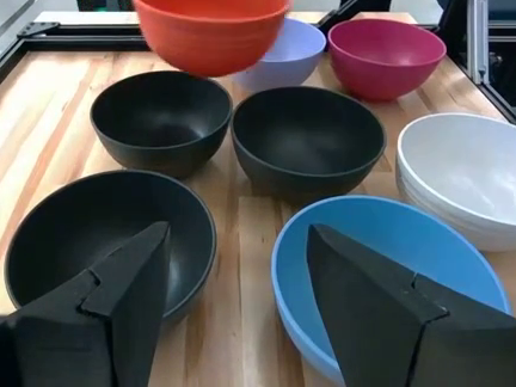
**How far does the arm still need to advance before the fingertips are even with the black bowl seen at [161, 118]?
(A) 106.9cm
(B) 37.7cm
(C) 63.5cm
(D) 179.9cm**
B

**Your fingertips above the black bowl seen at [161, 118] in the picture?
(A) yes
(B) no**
B

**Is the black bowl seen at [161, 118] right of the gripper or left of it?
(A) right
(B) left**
B

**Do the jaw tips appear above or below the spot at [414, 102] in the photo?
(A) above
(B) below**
B

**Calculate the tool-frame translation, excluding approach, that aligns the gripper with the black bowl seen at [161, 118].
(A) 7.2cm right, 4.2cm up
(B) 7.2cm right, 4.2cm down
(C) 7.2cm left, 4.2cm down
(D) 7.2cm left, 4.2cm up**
C

